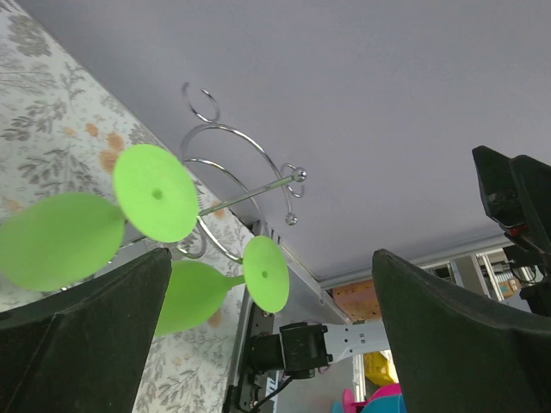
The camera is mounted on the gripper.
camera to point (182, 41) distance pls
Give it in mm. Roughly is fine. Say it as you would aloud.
Five hundred forty-three millimetres
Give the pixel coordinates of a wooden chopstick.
No wooden chopstick in this image
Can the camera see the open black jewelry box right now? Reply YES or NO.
NO
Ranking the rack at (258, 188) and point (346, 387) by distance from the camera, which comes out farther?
Point (346, 387)
